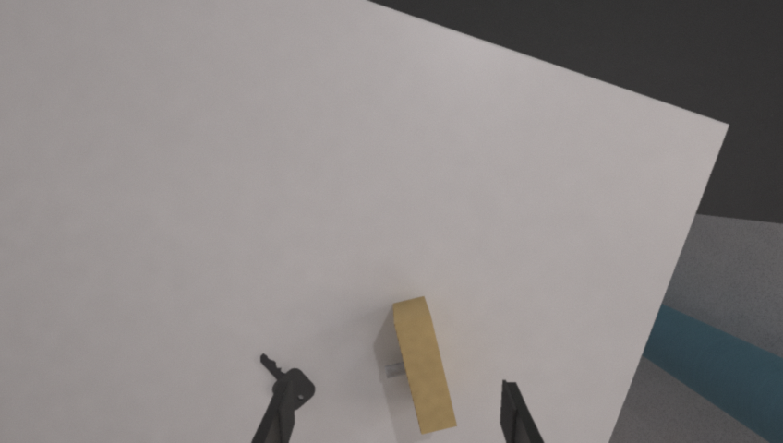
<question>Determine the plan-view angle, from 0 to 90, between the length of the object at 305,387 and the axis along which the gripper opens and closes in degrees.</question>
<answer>49°</answer>
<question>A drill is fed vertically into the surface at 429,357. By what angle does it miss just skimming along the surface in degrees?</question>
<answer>90°</answer>
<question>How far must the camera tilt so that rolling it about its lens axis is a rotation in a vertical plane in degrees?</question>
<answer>85°</answer>
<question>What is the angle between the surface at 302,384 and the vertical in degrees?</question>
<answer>89°</answer>
